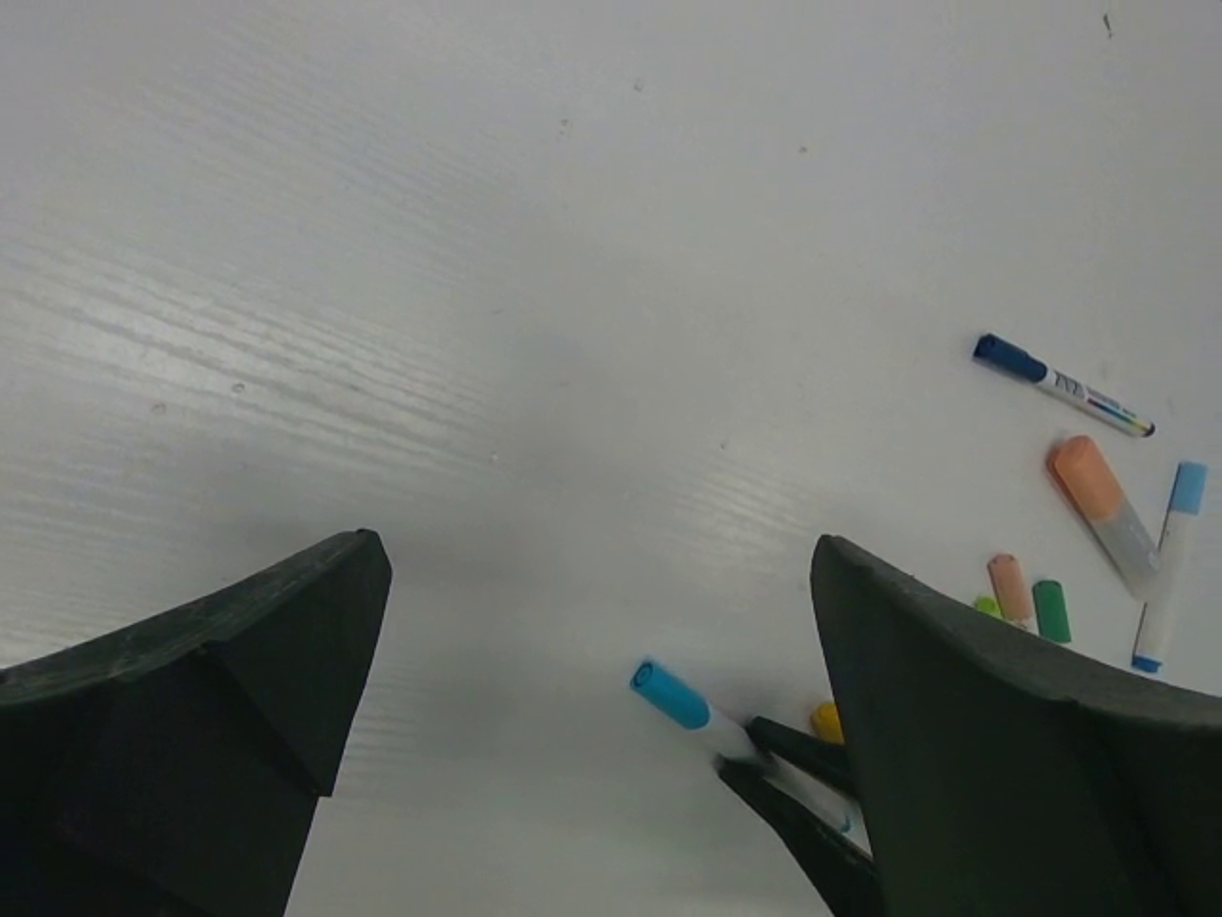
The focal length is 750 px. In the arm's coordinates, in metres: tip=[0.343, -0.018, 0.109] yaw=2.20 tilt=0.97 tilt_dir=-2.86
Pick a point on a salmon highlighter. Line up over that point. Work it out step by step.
Salmon highlighter: at (1102, 501)
Going straight down, the gripper lands at: (466, 515)
Error right in the image ≈ 0.316 m
Error up in the image ≈ 0.001 m
Image right, in the arm's axes = (cos(yaw), sin(yaw)) = (cos(2.20), sin(2.20)) = (-0.589, 0.808)
Image up, in the arm's axes = (-sin(yaw), cos(yaw)) = (-0.808, -0.589)
Move = error right * image right + error up * image up = 0.316 * (-0.589, 0.808) + 0.001 * (-0.808, -0.589) = (-0.187, 0.255) m
New position = tip + move = (0.343, -0.018) + (-0.187, 0.255) = (0.156, 0.237) m
Length of the move = sqrt((-0.187)^2 + 0.255^2) = 0.316 m
Lined up before moving (within 0.02 m)? 0.316 >= 0.02, so no
